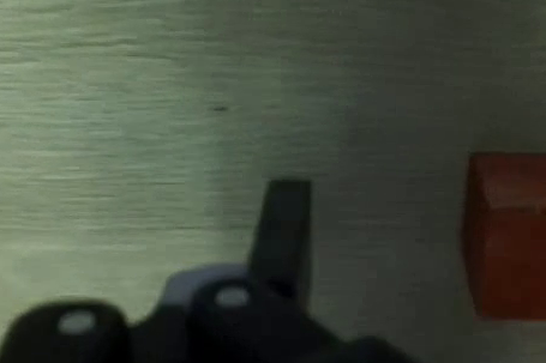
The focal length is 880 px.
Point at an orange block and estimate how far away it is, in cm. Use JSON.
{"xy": [543, 253], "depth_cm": 25.7}
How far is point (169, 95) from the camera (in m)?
0.275
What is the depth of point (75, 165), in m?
0.284
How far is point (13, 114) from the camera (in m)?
0.276
